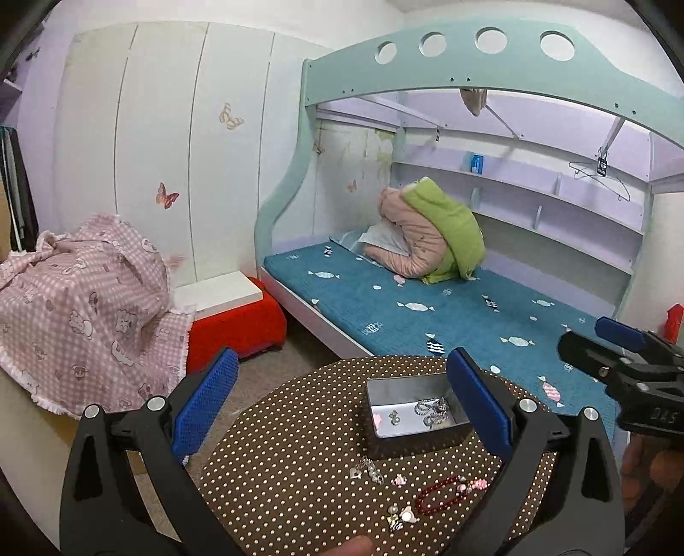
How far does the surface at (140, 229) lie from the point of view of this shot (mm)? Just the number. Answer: 990
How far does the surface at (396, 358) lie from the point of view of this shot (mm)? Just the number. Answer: 462
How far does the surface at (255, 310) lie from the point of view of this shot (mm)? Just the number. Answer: 1218
